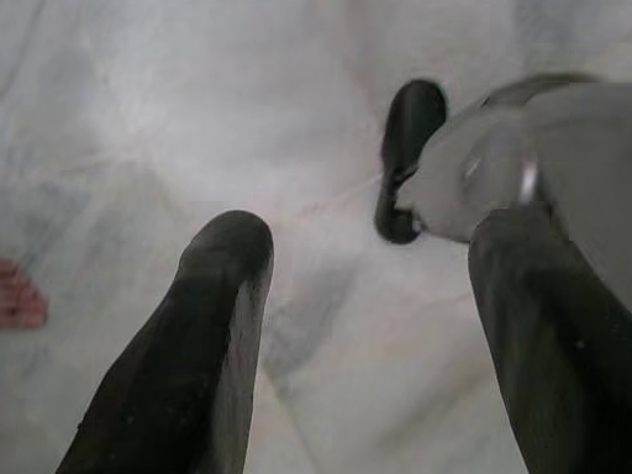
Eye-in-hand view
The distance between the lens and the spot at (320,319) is 0.631 meters.
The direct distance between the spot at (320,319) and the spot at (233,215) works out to 0.541 meters.
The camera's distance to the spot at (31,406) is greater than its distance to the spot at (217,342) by 0.588 meters.
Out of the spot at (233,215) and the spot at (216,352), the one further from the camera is the spot at (233,215).
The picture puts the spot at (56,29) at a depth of 0.546 meters.
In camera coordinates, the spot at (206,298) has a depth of 0.072 meters.
